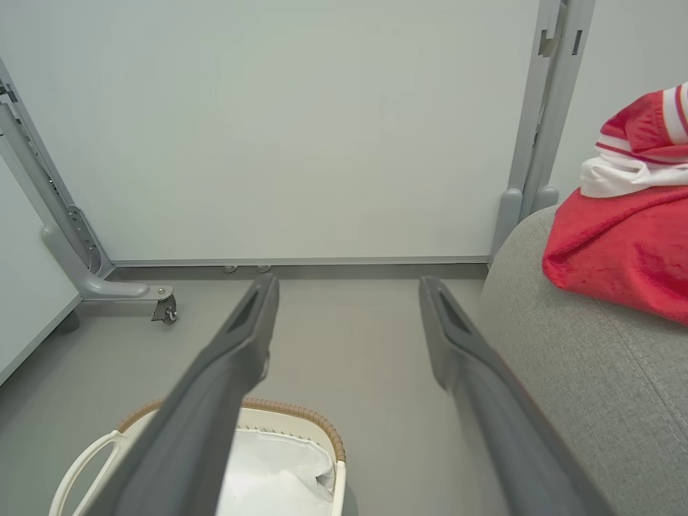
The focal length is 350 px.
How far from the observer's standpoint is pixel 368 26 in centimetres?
55.7

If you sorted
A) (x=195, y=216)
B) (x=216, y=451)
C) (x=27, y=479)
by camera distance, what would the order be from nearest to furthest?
(x=216, y=451), (x=27, y=479), (x=195, y=216)

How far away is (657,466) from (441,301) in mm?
234

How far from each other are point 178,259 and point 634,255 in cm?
86.5

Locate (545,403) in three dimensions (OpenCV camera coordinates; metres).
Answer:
(0.179, 0.130, 0.313)

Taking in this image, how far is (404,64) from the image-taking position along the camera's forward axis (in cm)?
58.4

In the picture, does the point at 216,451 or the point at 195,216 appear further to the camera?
the point at 195,216

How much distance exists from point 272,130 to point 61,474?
678mm

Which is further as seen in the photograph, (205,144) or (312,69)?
(205,144)

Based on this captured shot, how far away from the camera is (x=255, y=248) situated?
2.692 feet

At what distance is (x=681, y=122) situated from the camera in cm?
26.7

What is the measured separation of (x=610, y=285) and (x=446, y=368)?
27.0 cm

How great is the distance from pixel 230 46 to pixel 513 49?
46.7 centimetres

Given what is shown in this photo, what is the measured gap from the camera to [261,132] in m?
0.67

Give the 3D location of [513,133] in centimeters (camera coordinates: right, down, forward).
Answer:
(30.4, -22.3, 63.1)

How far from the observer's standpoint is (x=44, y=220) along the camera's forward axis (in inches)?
26.82

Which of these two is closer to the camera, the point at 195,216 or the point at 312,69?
the point at 312,69

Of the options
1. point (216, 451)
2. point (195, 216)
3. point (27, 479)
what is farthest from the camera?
point (195, 216)

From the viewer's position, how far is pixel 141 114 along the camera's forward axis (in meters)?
0.66

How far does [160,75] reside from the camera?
0.62 meters

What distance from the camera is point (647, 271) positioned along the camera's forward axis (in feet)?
0.86

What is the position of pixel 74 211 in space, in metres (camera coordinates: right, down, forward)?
(-0.628, -0.108, 0.792)

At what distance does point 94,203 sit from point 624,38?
106.9 cm
